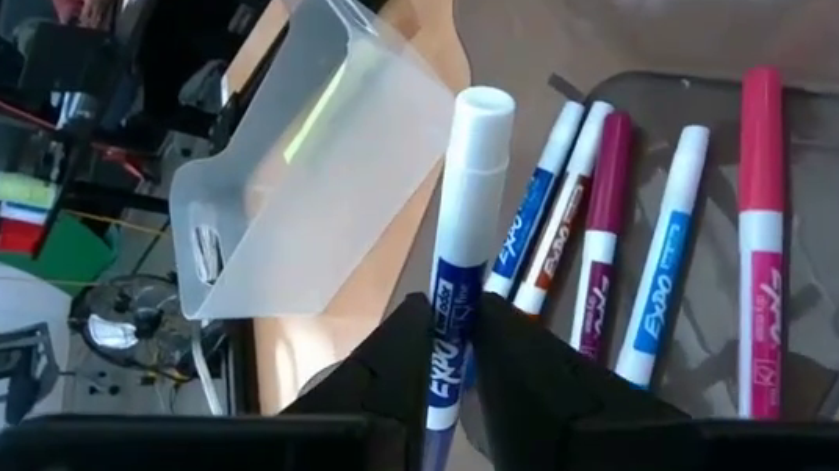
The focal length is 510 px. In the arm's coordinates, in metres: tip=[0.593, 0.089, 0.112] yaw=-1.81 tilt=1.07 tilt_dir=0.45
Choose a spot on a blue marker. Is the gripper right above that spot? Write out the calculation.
Blue marker: at (462, 237)
Spot straight below the gripper: (648, 355)
Gap right in the image ≈ 0.020 m (as if seen from straight overhead; perspective puts the point's pixel left of the landing spot)
Gap up in the image ≈ 0.008 m
Image right, in the arm's axes = (cos(yaw), sin(yaw)) = (cos(-1.81), sin(-1.81)) = (-0.237, -0.972)
Image up, in the arm's axes = (-sin(yaw), cos(yaw)) = (0.972, -0.237)
Move = gap right × image right + gap up × image up = 0.020 × (-0.237, -0.972) + 0.008 × (0.972, -0.237) = (0.003, -0.021) m
New position = tip + move = (0.593, 0.089) + (0.003, -0.021) = (0.596, 0.068) m
Length of the move = √(0.003² + (-0.021)²) = 0.021 m
Lined up (within 0.02 m)? 0.021 ≥ 0.02, so no
